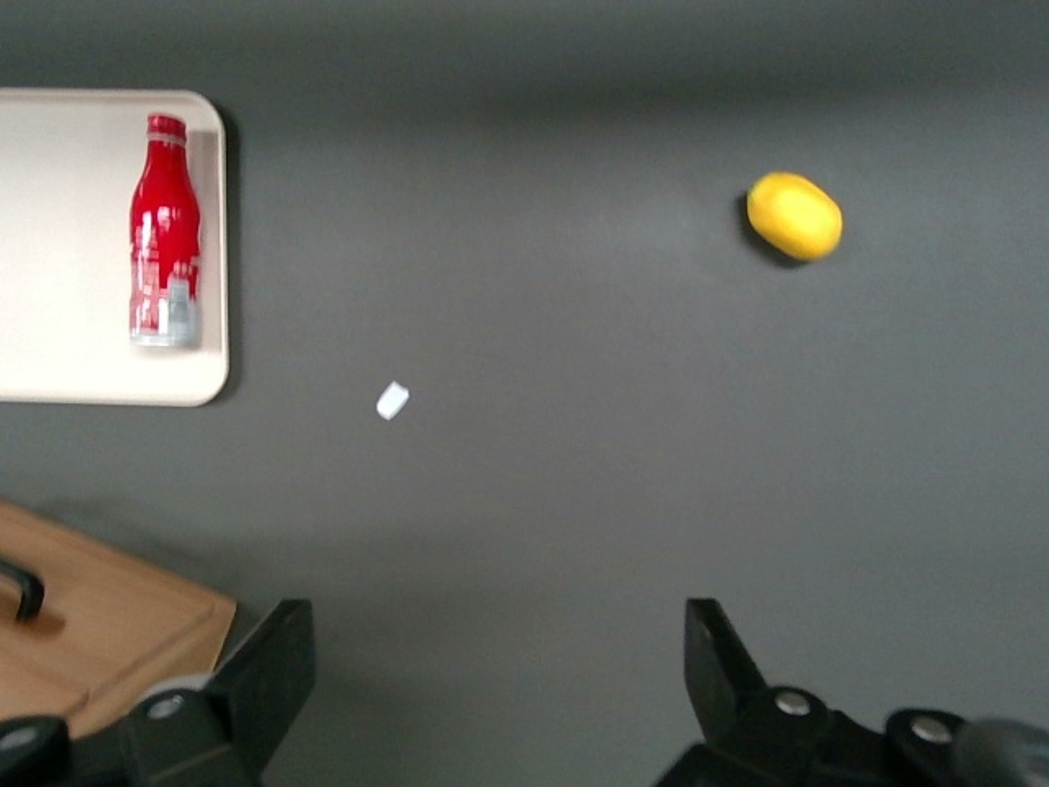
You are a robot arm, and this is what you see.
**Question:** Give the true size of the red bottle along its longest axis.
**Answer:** approx. 7.5 inches

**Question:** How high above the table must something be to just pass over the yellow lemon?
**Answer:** approx. 2.0 inches

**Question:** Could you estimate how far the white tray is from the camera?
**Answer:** approx. 21.9 inches

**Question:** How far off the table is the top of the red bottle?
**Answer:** approx. 2.0 inches

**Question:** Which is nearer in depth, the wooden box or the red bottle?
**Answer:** the wooden box

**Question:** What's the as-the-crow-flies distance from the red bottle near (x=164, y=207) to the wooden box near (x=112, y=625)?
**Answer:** approx. 12.9 inches

